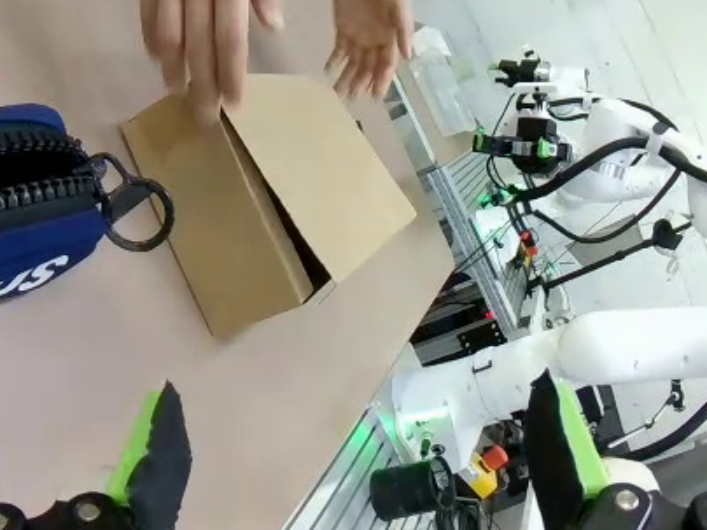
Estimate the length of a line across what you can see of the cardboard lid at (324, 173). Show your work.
True span ≈ 17.6 cm
Edges: (258, 76), (376, 249)
Span in pixels = √((376 − 258)² + (249 − 76)²) = 209 px
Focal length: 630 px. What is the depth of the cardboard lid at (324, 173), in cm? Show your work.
Depth = focal length × true span ÷ span in pixels = 630 × 17.6 ÷ 209 = 53.1 cm
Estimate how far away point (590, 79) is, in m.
3.126
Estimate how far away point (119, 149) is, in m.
0.474
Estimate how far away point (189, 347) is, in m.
0.457
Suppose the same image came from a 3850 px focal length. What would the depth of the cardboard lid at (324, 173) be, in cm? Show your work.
Depth = focal length × true span ÷ span in pixels = 3850 × 17.6 ÷ 209 = 324.2 cm
